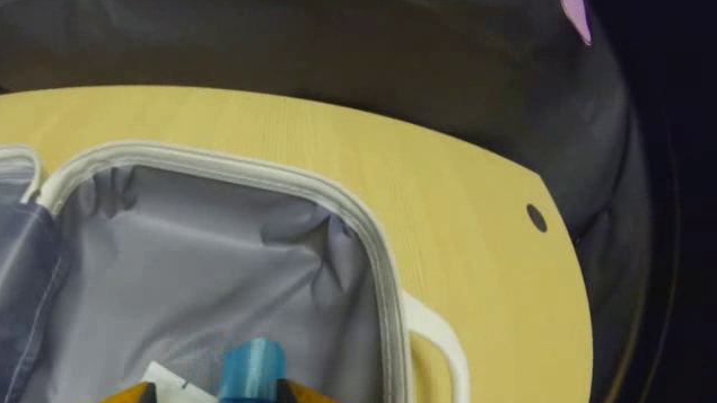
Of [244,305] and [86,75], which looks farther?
[86,75]

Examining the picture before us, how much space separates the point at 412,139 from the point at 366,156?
0.336ft

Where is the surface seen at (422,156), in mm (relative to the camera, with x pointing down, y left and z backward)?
(-64, -85, -451)

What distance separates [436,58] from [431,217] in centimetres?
24.5

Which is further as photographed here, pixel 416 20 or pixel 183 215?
pixel 416 20

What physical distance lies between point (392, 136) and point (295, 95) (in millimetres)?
144

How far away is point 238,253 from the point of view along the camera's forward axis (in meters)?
0.24

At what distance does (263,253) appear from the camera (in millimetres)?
243

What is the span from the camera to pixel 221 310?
205 millimetres

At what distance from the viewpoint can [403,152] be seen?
442mm

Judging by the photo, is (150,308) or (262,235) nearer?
(150,308)

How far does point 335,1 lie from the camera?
1.197ft

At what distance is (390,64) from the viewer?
445mm

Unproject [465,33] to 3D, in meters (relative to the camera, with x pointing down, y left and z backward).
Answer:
(-0.244, -0.166, -0.410)

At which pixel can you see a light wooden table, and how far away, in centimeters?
[452, 191], 41.7 centimeters

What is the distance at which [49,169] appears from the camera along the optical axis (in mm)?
238

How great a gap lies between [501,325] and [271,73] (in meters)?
0.42

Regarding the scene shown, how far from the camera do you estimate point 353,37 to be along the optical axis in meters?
0.41
